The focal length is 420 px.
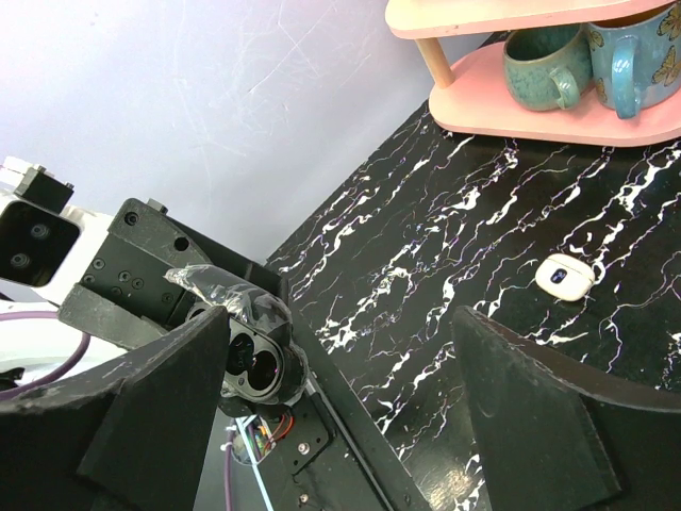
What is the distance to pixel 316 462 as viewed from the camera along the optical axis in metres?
0.501

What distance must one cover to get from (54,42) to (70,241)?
425 mm

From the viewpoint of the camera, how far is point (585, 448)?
0.067 meters

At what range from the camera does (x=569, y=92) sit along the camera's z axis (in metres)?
0.469

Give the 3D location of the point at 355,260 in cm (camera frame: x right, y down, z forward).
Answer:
(1.7, 0.0, 64.0)

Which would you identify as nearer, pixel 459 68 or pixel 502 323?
pixel 502 323

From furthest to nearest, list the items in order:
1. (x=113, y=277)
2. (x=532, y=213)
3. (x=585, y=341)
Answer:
(x=532, y=213) > (x=585, y=341) > (x=113, y=277)

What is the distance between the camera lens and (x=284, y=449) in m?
0.530

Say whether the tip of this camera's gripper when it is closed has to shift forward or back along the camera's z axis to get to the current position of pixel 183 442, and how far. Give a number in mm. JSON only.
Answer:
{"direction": "back", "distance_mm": 45}

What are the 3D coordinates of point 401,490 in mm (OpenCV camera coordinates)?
(60, 244, 439)

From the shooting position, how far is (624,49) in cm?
40.2

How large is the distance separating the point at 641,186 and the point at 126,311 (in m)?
0.521

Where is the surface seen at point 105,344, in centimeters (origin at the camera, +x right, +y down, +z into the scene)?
(-21.2, 7.5, 36.6)

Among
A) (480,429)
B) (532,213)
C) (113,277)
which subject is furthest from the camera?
(532,213)

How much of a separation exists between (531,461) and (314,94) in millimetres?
691

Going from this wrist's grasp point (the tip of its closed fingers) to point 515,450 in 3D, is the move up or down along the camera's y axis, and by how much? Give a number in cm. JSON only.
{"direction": "down", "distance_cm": 2.5}

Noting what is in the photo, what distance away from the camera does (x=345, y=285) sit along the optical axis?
62.6cm

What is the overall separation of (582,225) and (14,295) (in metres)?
0.793

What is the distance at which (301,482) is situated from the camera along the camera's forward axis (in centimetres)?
49.8

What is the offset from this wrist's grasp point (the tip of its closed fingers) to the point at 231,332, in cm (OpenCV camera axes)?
(-4.1, 0.8, 0.9)

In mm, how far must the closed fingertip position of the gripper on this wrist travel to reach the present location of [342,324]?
450

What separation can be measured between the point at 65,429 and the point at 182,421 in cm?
4.5

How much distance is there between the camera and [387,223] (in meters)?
0.644

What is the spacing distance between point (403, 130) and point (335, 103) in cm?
12.8

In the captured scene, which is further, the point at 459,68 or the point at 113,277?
the point at 459,68

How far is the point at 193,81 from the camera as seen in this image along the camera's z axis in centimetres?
60.0
